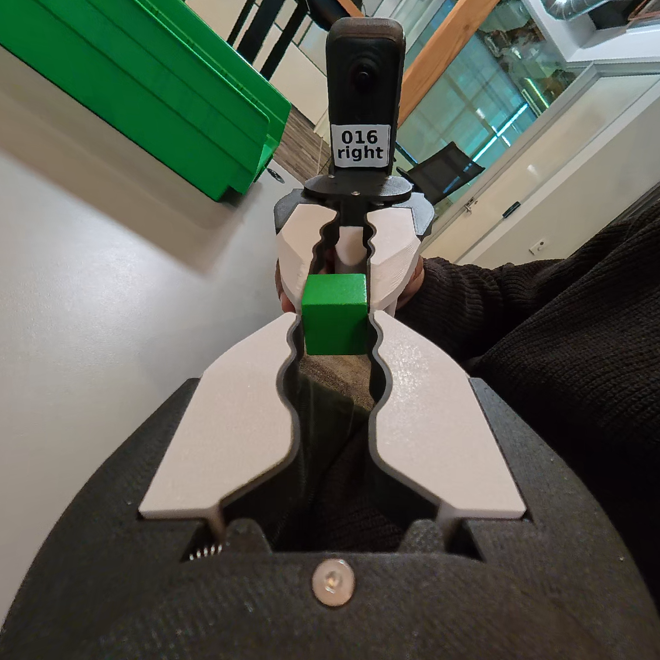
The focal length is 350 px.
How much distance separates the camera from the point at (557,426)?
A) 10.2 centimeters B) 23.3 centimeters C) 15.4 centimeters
B
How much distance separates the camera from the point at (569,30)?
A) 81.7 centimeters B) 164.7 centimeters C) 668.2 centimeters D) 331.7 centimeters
D
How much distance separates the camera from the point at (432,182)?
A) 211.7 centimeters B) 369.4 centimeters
A
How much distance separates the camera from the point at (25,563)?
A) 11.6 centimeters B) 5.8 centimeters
A
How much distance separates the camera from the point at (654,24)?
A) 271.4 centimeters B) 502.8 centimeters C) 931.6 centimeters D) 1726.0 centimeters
A
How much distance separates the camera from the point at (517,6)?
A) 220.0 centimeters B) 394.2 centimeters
B
